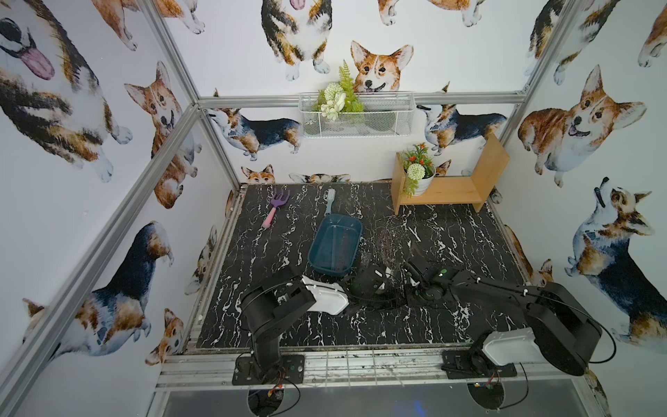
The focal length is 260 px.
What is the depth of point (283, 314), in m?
0.47
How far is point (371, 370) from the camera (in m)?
0.76
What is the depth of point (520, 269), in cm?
100.7
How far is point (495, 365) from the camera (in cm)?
63.5
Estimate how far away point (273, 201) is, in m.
1.17
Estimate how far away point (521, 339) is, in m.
0.54
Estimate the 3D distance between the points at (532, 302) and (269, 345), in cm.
53.1
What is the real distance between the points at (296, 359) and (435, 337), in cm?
42.9
